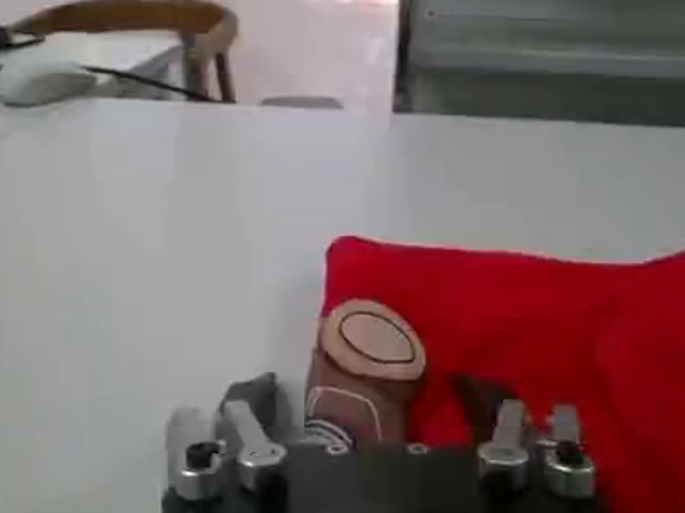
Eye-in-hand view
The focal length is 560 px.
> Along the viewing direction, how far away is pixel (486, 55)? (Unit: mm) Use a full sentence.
Pixel (486, 55) appears at a camera distance of 1188 mm.
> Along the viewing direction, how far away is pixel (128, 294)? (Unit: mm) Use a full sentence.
Pixel (128, 294) appears at a camera distance of 288 mm.
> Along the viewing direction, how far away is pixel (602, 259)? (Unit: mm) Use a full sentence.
Pixel (602, 259) appears at a camera distance of 330 mm.
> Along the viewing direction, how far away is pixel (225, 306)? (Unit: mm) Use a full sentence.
Pixel (225, 306) appears at a camera distance of 281 mm.
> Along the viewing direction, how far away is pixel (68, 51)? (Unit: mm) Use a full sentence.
Pixel (68, 51) appears at a camera distance of 817 mm.
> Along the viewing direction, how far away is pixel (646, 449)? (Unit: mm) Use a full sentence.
Pixel (646, 449) appears at a camera distance of 193 mm.
